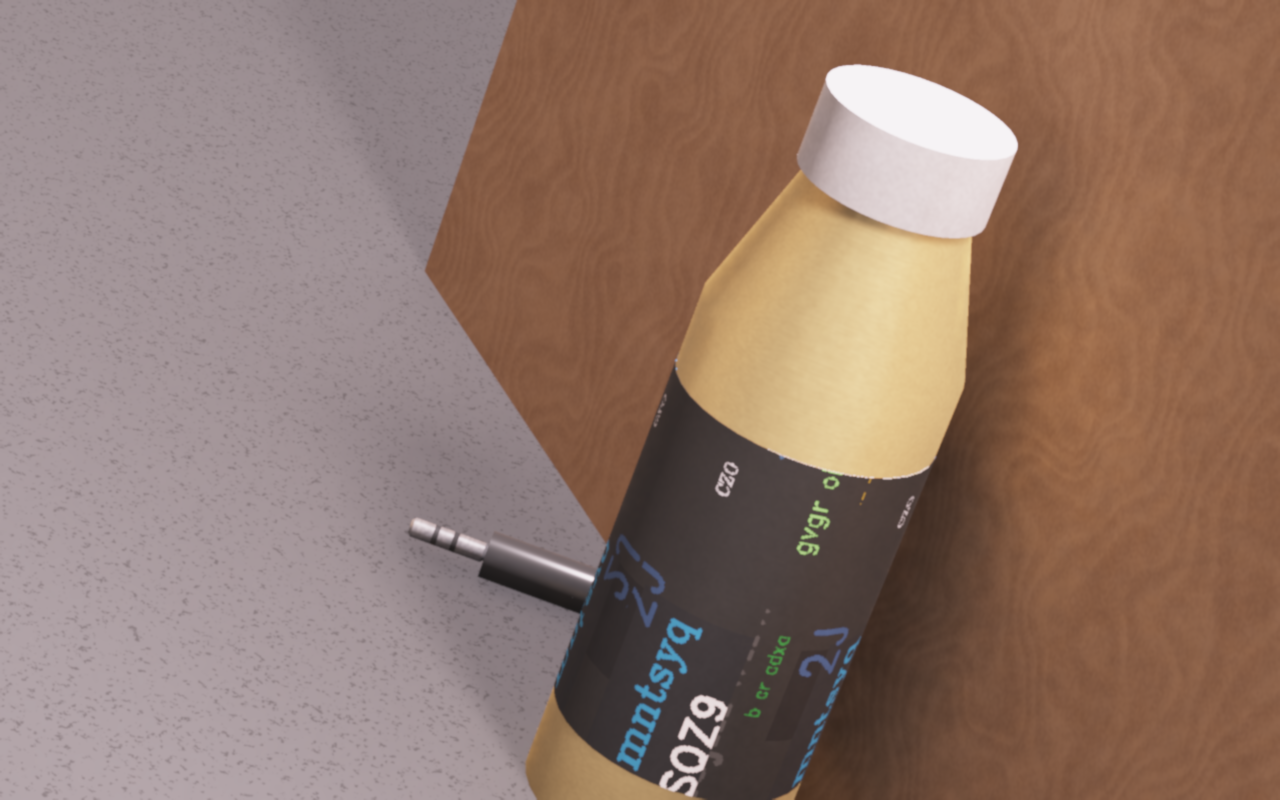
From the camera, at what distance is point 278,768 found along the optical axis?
58.4 cm

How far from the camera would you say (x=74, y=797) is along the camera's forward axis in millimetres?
558

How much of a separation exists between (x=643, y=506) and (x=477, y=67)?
1.057 feet

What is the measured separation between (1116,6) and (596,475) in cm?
16.8

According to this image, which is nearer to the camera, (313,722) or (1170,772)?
(1170,772)

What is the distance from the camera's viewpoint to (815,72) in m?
0.64

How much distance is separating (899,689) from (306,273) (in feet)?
0.66

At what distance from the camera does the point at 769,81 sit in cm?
65.5

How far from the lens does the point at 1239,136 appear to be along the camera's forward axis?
1.755ft

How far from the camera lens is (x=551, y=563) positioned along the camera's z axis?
0.66 meters

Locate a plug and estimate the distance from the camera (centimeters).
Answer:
(516, 565), 65.6 centimeters

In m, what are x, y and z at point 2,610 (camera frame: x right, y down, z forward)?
(-0.100, 0.033, 0.598)

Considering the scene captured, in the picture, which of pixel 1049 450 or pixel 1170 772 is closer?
pixel 1170 772

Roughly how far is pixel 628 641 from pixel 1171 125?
11.5 cm

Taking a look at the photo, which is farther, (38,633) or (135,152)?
(135,152)

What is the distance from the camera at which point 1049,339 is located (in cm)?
57.1

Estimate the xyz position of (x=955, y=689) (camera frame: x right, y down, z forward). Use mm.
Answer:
(48, 44, 583)

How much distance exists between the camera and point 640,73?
69.7 centimetres
